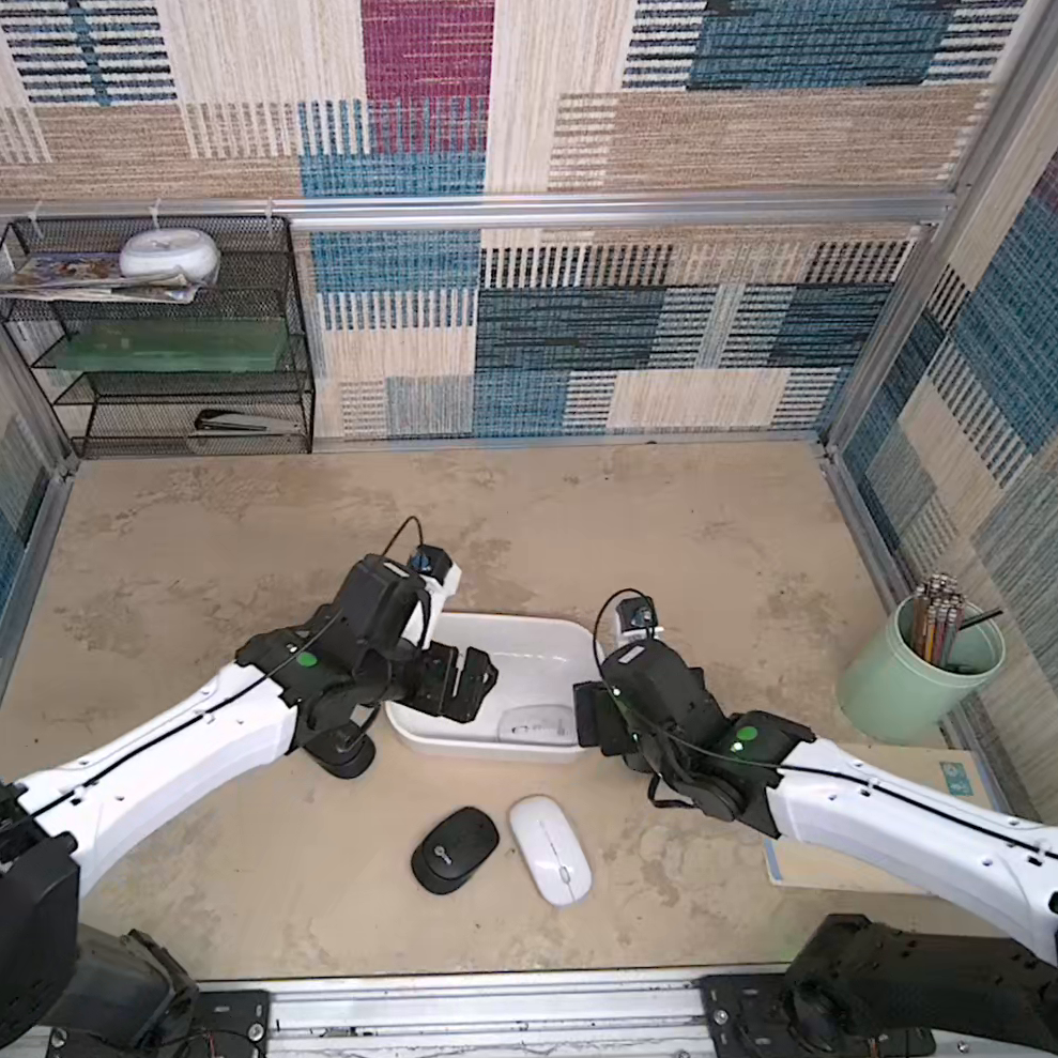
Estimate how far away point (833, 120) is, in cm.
89.7
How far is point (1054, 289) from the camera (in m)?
0.837
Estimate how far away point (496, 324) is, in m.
1.116
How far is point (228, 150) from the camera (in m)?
0.913
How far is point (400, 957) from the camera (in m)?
0.795
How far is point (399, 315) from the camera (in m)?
1.103
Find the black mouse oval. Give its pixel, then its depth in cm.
(451, 848), 82.7 cm
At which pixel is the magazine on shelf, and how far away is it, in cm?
(82, 273), 93.6 cm
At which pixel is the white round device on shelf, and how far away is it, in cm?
(157, 254), 91.2 cm
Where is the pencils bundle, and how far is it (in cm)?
(939, 614), 83.0 cm
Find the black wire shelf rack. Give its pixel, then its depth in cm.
(165, 327), 109.3 cm
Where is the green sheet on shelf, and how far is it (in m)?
(87, 346), 1.013 m
